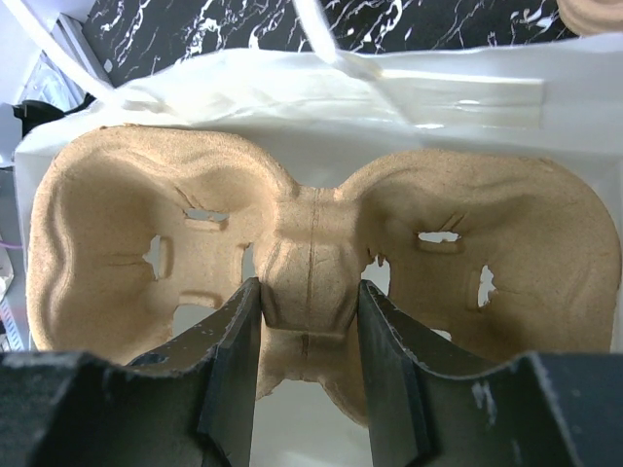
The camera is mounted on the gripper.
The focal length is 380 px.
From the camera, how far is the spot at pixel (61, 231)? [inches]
5.6 inches
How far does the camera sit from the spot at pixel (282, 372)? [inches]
5.5 inches
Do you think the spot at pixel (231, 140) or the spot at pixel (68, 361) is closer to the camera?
the spot at pixel (68, 361)
